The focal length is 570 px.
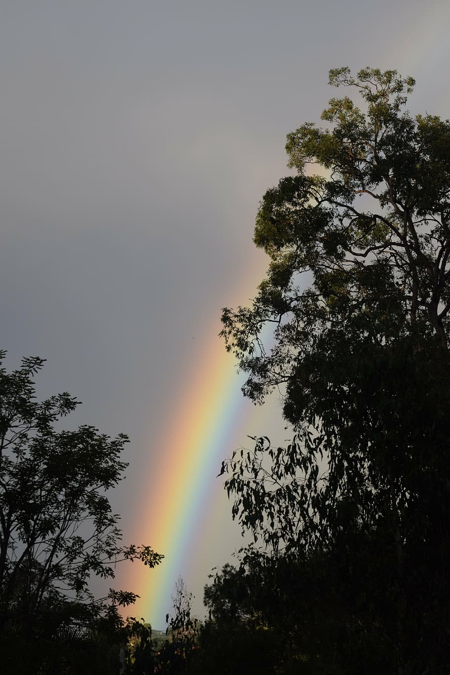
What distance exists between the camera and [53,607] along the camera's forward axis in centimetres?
1374

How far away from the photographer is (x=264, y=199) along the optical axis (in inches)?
798

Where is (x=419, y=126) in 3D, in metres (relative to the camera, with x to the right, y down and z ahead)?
(6.57, -7.14, 19.33)

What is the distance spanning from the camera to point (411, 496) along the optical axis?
7.27 m

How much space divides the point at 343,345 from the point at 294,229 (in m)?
11.8

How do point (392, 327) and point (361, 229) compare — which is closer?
point (392, 327)

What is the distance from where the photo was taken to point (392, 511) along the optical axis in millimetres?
7195

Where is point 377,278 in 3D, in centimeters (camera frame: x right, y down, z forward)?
(499, -195, 1873)

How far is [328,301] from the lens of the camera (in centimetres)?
2011

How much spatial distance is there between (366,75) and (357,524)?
19.1 meters

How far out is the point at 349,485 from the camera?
308 inches

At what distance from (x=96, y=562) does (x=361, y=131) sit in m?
16.7

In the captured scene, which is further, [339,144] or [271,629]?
[339,144]

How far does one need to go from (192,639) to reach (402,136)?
1672cm

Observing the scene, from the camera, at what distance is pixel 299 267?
20.3 meters

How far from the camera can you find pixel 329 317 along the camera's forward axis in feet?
63.4

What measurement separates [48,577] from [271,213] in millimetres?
13474

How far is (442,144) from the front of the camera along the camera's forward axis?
18.3 metres

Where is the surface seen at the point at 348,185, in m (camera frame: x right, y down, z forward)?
(4.48, -5.52, 20.73)

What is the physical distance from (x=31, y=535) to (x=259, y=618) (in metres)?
8.30

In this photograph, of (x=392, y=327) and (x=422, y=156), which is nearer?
(x=392, y=327)
